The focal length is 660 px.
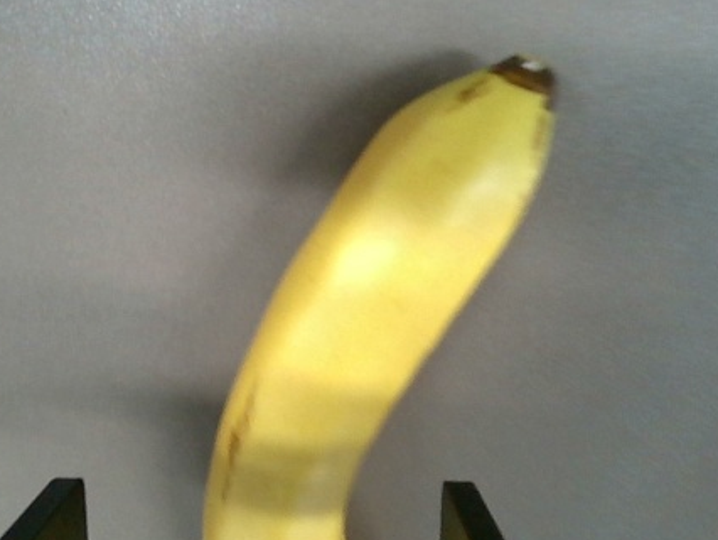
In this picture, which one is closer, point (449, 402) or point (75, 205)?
point (75, 205)

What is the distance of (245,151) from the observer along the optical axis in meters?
0.163

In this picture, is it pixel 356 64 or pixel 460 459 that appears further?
pixel 460 459

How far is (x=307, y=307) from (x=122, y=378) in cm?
7.3

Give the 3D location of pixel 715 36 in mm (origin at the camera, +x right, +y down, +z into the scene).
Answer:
(82, -54, 158)

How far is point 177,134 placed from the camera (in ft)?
0.528

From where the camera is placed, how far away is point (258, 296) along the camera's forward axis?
0.577 ft

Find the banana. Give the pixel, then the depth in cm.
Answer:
(348, 402), 14.7 cm

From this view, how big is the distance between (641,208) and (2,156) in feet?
0.537

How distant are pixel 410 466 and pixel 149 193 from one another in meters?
0.108

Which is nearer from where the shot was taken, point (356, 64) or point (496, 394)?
point (356, 64)

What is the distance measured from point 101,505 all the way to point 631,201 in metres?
0.176

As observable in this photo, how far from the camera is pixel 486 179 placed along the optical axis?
0.135m

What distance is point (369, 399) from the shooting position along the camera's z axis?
149mm

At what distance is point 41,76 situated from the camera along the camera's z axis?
0.155 meters

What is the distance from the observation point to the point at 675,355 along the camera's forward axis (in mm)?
184

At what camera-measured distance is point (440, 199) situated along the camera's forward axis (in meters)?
0.136

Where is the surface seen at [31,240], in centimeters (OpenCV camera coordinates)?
(-8.8, -0.8, 16.9)
